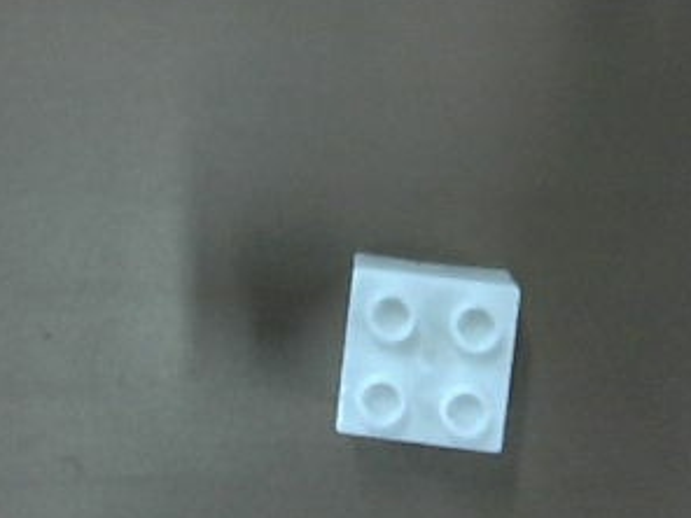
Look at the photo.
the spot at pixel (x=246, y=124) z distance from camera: 21.8 cm
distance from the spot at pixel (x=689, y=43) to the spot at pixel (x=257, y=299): 10.0 cm
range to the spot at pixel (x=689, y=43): 21.2 cm
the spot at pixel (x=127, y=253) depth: 22.3 cm
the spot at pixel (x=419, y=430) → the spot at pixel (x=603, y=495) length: 4.6 cm
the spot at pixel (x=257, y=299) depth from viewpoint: 22.3 cm
